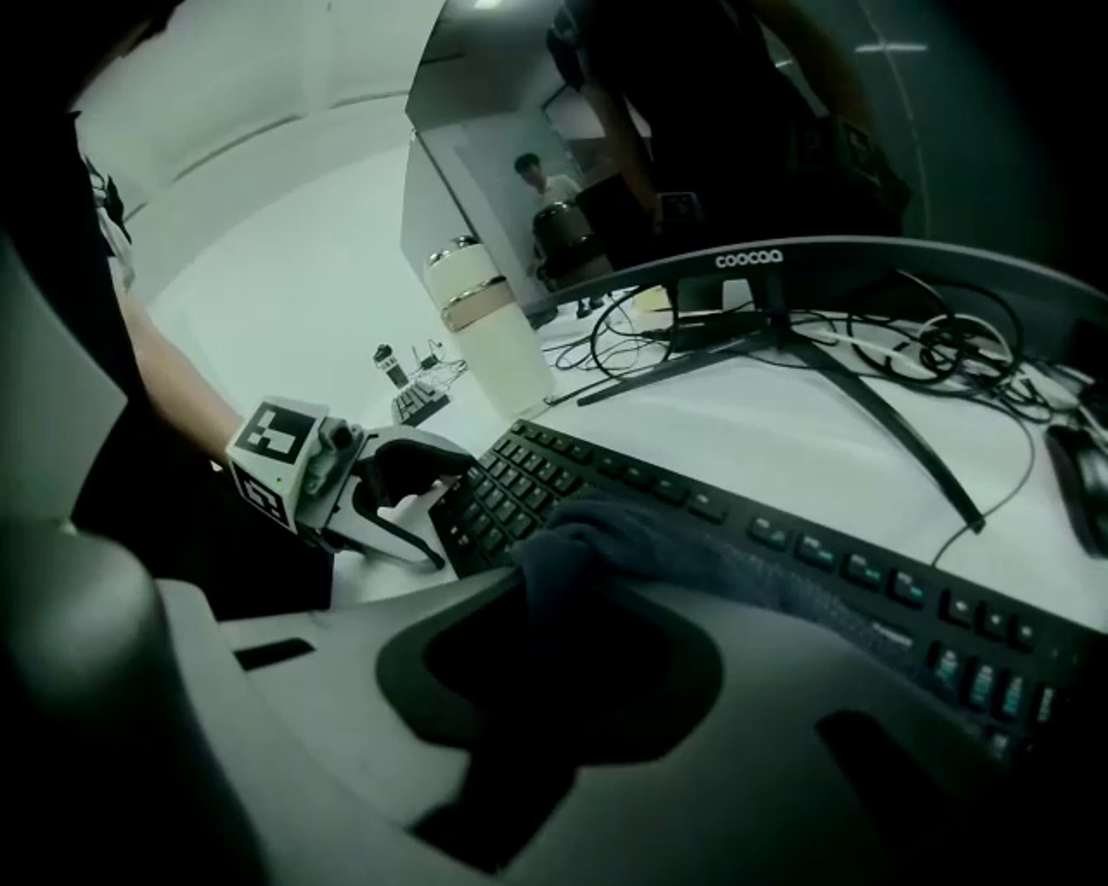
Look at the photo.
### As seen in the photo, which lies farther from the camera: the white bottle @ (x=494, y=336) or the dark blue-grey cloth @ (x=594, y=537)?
the white bottle

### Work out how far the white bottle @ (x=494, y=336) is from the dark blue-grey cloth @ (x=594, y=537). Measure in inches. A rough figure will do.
9 in

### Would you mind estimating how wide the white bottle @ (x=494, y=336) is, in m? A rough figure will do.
0.08 m

